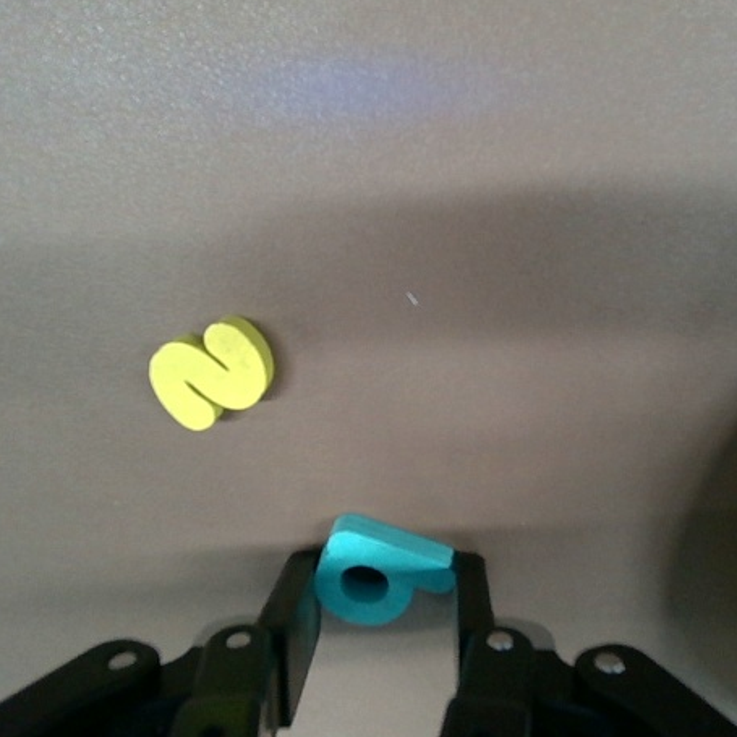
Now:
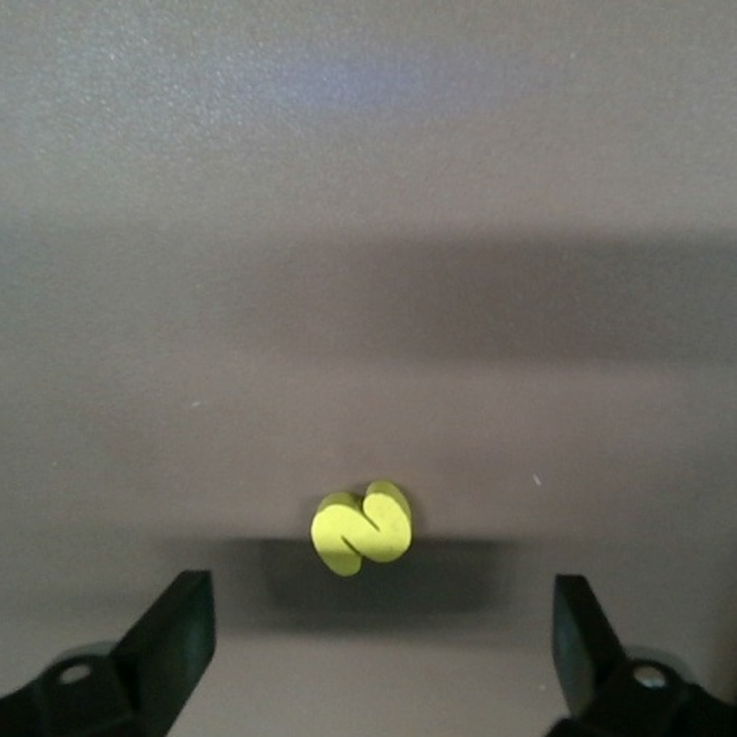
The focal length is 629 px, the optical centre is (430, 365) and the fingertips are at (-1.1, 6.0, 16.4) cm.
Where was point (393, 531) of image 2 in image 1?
[243, 369]
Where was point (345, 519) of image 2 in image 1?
[187, 361]
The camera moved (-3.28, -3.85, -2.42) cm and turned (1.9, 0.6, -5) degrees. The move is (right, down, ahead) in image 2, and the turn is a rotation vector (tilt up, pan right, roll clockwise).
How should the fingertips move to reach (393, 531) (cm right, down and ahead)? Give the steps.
In image 1: (243, 369)
Lens distortion: small
Without the rotation = (243, 369) rotated by (-1.9, -0.6, 5) degrees = (235, 373)
Shift in x = 235 − 393 = -158 px
Pixels from centre = 235 − 430 = -195 px
Depth = (focal length × move right − pixels from centre × move ahead) ÷ shift = (629 × (-3.28) − (-195) × (-2.42)) ÷ (-158) = (-2063.12 − 471.9) ÷ (-158) = -2535.02 ÷ (-158) = 16.0 cm
Right of the camera = (x − centre x) × depth ÷ focal length = (393 − 430) × 16.0 ÷ 629 = -0.9 cm
Down from the camera = (y − centre y) × depth ÷ focal length = (531 − 365) × 16.0 ÷ 629 = 4.2 cm
Offset = (right, down, depth) − fingertips = (-0.9, 4.2, 16.0) − (-1.1, 6.0, 16.4) = (0.2, -1.8, -0.4) cm
Between the fingers? maybe
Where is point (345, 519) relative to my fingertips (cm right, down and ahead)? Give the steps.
In image 1: (187, 361)
Lens distortion: small
Without the rotation = (187, 361) rotated by (-1.9, -0.6, 5) degrees = (180, 360)
Shift in x = 180 − 345 = -165 px
Pixels from centre = 180 − 430 = -250 px
Depth = (focal length × move right − pixels from centre × move ahead) ÷ shift = (629 × (-3.28) − (-250) × (-2.42)) ÷ (-165) = (-2063.12 − 605) ÷ (-165) = -2668.12 ÷ (-165) = 16.2 cm
Right of the camera = (x − centre x) × depth ÷ focal length = (345 − 430) × 16.2 ÷ 629 = -2.2 cm
Down from the camera = (y − centre y) × depth ÷ focal length = (519 − 365) × 16.2 ÷ 629 = 4.0 cm
Offset = (right, down, depth) − fingertips = (-2.2, 4.0, 16.2) − (-1.1, 6.0, 16.4) = (-1.1, -2.0, -0.2) cm
Between the fingers? no
